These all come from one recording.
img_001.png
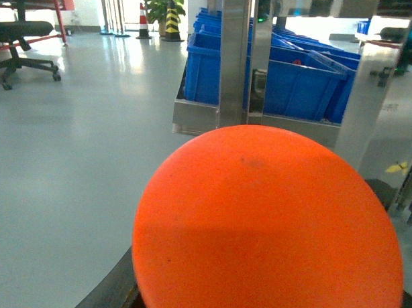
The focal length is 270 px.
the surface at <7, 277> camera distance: 736 mm
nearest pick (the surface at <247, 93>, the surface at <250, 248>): the surface at <250, 248>
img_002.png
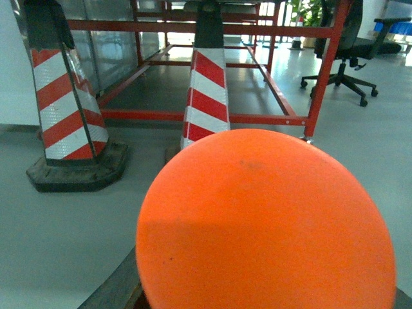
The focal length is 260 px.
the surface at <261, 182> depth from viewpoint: 73 mm
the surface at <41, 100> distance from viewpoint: 914 mm
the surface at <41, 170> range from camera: 1022 mm
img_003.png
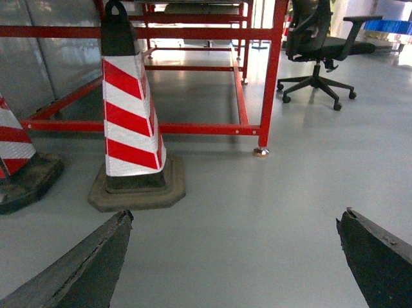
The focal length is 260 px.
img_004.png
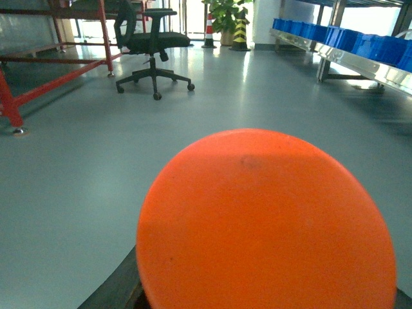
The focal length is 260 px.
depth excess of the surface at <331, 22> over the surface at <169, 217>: 2299 mm
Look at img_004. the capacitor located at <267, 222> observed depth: 68 mm
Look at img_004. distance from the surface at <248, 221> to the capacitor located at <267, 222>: 5 mm
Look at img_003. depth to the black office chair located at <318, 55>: 1786 mm
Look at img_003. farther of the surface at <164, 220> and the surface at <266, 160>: the surface at <266, 160>
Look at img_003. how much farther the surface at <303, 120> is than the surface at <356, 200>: 694 mm
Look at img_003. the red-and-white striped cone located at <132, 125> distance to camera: 887 mm
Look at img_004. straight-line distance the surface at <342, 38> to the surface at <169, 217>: 2378 mm
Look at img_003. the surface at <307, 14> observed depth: 1799 mm
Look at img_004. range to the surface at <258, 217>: 69 mm
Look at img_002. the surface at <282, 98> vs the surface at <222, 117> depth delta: 610 mm
